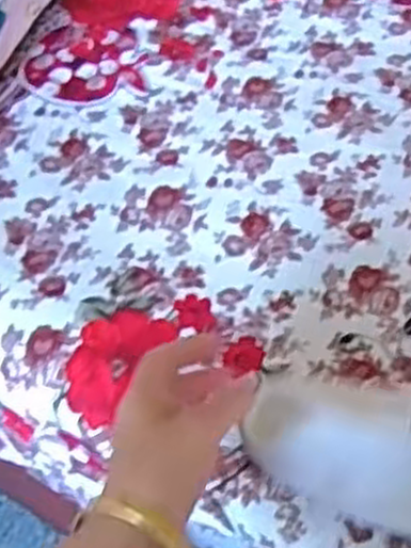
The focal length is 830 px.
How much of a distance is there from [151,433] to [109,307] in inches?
8.01

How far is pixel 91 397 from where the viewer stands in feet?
1.853

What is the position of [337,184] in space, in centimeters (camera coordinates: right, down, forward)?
(10.4, -7.0, 64.3)

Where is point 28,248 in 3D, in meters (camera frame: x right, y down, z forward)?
(-0.129, -0.020, 0.633)

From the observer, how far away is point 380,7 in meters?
0.774

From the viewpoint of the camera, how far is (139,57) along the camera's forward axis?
75.8 centimetres

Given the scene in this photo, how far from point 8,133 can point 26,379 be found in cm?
23.0

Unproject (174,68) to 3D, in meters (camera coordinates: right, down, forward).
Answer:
(-0.028, -0.186, 0.746)

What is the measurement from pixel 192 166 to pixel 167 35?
0.171 m

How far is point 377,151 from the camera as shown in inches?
25.88

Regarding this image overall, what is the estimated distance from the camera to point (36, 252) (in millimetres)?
631

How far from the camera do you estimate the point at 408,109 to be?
0.685m

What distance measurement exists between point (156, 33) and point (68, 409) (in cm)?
37.6

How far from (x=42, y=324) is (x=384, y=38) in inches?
15.99

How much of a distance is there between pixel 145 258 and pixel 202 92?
0.185 metres

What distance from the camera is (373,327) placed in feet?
1.851

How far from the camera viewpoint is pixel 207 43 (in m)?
0.763

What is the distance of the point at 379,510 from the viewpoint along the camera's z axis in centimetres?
47.1
